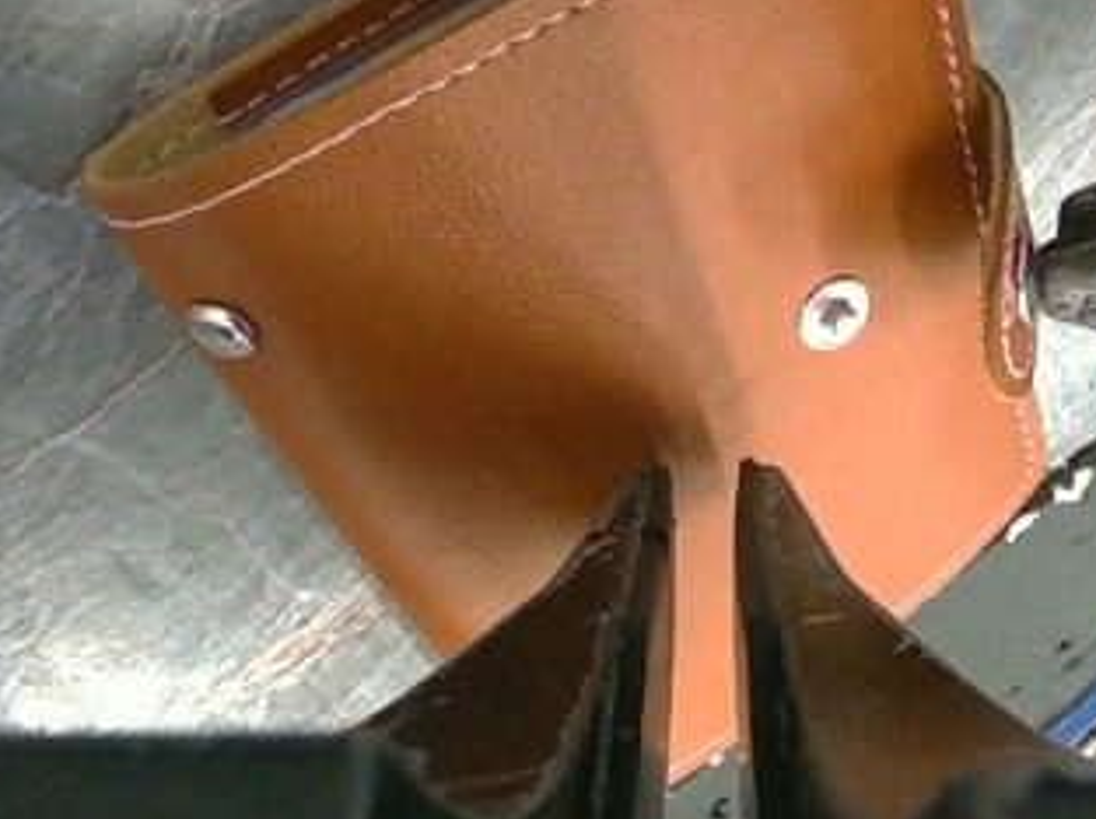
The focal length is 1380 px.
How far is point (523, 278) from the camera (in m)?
0.13
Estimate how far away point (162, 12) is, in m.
0.12
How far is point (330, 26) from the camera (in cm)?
12.2
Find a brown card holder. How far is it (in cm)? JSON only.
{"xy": [505, 232], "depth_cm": 12.6}
